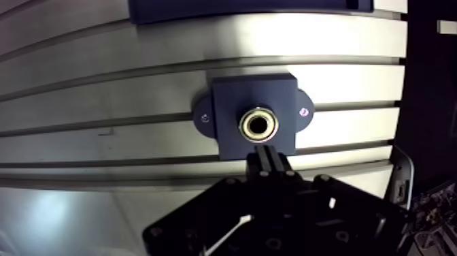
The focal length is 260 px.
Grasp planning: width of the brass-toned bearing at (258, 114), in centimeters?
About 3.3 cm
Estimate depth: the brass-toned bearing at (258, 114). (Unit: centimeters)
About 22.3 cm
